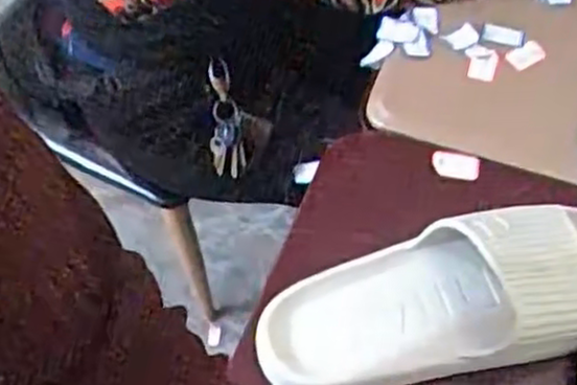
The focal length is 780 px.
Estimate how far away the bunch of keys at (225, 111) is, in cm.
91.1
